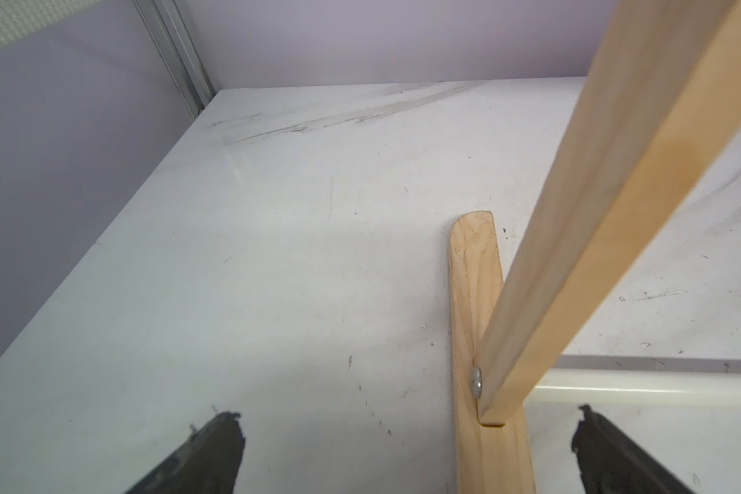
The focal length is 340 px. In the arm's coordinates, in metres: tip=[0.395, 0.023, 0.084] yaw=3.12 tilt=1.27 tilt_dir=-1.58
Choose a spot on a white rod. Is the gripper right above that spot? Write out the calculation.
White rod: at (723, 386)
Going straight down, the gripper lands at: (423, 490)
Gap right in the picture ~ 0.134 m
Gap up in the picture ~ 0.032 m
Picture right, in the arm's axes = (cos(yaw), sin(yaw)) = (cos(3.12), sin(3.12)) = (-1.000, 0.022)
Picture up, in the arm's axes = (-sin(yaw), cos(yaw)) = (-0.022, -1.000)
Move = gap right * picture right + gap up * picture up = 0.134 * (-1.000, 0.022) + 0.032 * (-0.022, -1.000) = (-0.135, -0.029) m
Target = tip + move = (0.395, 0.023) + (-0.135, -0.029) = (0.260, -0.006) m
Length of the move = sqrt((-0.135)**2 + (-0.029)**2) = 0.138 m
Lined up (within 0.02 m)? 0.138 >= 0.02, so no
